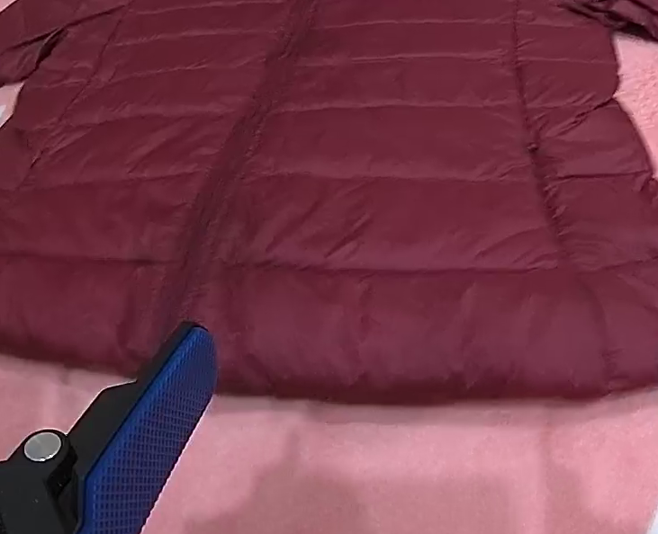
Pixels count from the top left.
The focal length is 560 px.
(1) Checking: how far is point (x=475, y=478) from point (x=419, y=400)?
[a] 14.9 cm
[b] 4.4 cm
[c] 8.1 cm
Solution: [b] 4.4 cm
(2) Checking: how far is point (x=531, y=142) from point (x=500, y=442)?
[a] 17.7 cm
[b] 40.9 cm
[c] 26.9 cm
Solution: [a] 17.7 cm
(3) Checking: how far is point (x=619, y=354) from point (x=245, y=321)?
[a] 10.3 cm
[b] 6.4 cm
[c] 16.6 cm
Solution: [c] 16.6 cm
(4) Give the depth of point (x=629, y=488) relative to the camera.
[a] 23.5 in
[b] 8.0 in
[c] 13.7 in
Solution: [b] 8.0 in
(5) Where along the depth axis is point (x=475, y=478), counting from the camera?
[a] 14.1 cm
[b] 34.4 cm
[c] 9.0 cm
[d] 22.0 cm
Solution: [d] 22.0 cm
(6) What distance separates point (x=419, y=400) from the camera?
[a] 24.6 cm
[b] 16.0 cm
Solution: [a] 24.6 cm
